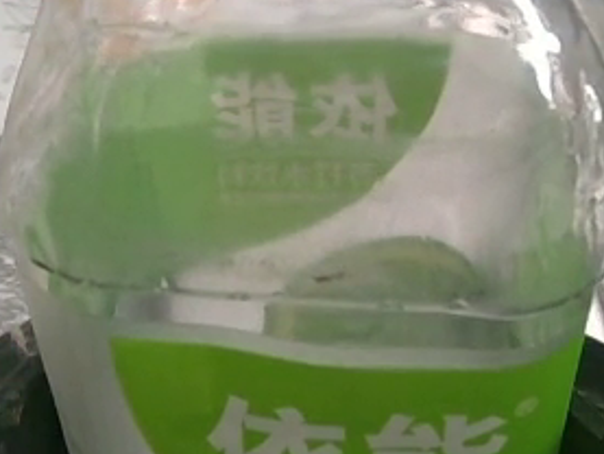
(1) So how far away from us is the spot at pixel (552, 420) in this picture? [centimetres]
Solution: 7.8 cm
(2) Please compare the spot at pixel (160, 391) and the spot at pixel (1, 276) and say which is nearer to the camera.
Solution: the spot at pixel (160, 391)
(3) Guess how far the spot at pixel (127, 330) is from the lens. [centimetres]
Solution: 7.0 cm
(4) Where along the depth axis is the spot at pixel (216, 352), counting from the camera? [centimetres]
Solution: 6.8 cm
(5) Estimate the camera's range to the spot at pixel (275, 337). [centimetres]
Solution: 6.7 cm
